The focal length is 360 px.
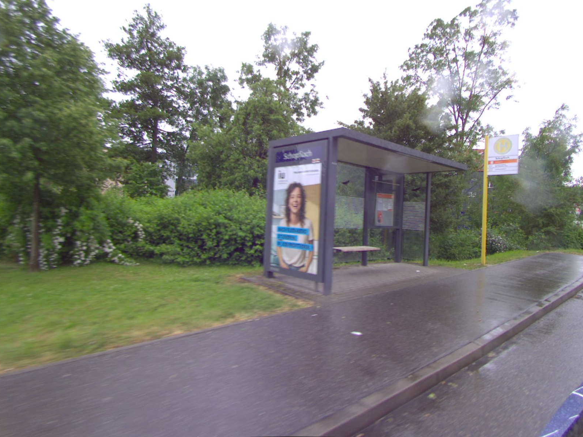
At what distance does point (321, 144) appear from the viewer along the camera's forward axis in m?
5.70

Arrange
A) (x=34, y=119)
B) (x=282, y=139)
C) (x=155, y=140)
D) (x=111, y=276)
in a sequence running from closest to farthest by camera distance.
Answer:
(x=282, y=139)
(x=34, y=119)
(x=111, y=276)
(x=155, y=140)

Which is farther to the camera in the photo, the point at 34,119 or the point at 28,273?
the point at 28,273

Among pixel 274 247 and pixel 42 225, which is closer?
pixel 274 247

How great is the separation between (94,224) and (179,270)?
2.90 metres

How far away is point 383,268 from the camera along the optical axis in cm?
826

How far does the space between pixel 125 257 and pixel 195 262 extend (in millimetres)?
2124

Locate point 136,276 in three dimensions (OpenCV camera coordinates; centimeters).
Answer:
(-358, 128, 838)

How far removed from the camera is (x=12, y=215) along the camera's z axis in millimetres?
9297

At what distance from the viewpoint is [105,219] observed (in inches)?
398

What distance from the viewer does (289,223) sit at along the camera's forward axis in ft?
20.7

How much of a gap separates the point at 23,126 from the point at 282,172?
5558 millimetres

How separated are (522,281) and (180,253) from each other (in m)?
8.59

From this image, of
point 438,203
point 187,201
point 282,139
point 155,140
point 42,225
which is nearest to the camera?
point 282,139

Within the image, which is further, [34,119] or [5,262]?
[5,262]

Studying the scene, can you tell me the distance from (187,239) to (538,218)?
16099 millimetres

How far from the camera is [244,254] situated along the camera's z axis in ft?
35.3

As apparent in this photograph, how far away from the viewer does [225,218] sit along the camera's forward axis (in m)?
10.7

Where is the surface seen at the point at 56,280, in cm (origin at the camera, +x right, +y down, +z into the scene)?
(-500, 127, 773)

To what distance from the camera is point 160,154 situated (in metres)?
27.7

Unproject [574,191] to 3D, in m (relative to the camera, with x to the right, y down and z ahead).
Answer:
(14.65, -1.35, 18.64)

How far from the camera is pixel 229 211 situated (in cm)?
1085

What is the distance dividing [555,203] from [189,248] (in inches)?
800
